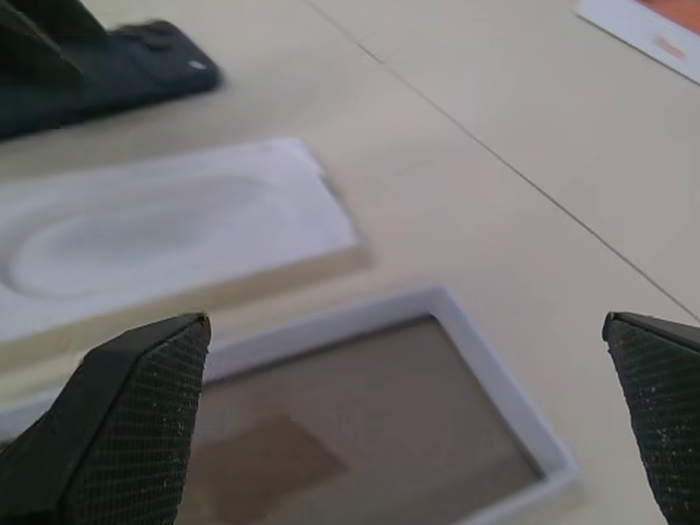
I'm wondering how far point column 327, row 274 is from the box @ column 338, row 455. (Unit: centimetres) approximately 8.2 centimetres
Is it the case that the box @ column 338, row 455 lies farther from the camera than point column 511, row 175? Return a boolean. false
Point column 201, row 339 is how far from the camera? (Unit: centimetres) approximately 9.9 centimetres
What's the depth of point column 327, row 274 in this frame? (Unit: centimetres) approximately 25.0 centimetres
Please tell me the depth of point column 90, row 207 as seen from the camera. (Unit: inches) approximately 10.1 inches
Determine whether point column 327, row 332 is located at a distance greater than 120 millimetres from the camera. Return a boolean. true
